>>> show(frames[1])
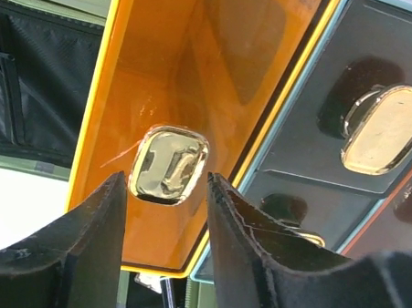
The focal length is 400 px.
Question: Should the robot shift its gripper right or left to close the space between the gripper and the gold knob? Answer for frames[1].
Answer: right

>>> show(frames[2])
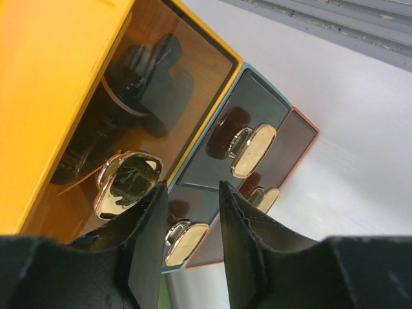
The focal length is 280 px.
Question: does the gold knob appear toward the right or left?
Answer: left

